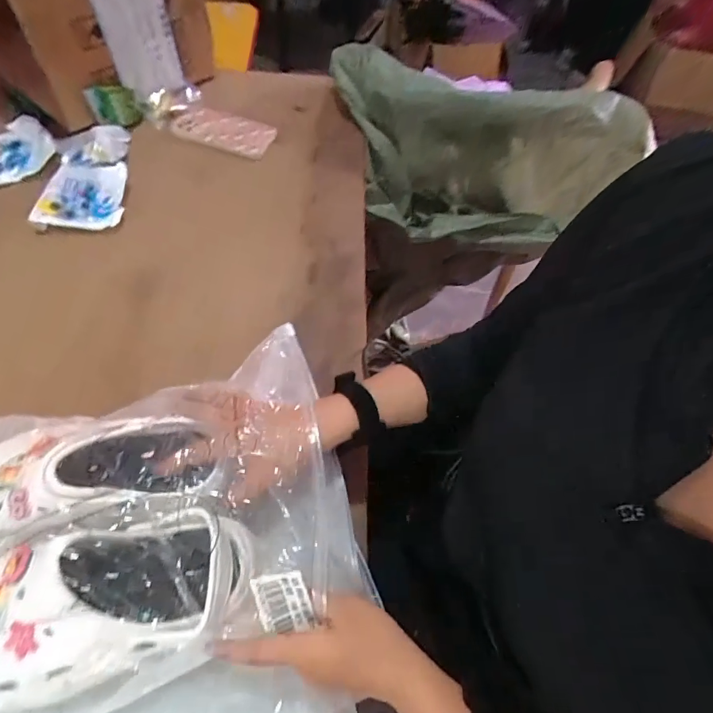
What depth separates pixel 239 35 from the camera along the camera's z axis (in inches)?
34.96

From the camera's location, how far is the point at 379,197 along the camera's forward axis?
0.76 metres

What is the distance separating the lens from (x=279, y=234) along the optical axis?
2.084 ft

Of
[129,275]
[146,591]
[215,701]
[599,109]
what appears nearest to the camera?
[146,591]

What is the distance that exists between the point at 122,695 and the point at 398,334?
983mm

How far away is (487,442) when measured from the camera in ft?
1.44

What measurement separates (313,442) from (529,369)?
214 millimetres

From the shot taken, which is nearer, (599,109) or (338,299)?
(338,299)

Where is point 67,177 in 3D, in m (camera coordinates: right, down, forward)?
(-0.407, -0.252, 0.603)

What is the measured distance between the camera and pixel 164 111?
68.6 cm

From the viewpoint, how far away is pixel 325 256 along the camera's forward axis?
2.040ft

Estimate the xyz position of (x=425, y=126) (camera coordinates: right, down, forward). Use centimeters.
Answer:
(11.3, -37.8, 70.1)

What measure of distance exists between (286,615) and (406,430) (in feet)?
0.65

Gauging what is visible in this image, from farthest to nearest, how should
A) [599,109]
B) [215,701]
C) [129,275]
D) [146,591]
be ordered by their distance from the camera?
[599,109] > [129,275] > [215,701] > [146,591]

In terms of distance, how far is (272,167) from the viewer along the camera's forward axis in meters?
0.67

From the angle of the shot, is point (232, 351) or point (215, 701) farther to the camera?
point (232, 351)

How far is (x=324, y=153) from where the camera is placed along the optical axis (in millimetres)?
686

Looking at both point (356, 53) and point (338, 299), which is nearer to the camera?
point (338, 299)

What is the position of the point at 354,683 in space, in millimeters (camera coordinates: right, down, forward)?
(-1, 235, 307)

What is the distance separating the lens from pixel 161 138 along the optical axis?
26.39 inches

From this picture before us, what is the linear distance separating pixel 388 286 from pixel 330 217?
1.237ft

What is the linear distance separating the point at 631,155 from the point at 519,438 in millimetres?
551

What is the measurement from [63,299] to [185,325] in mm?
154
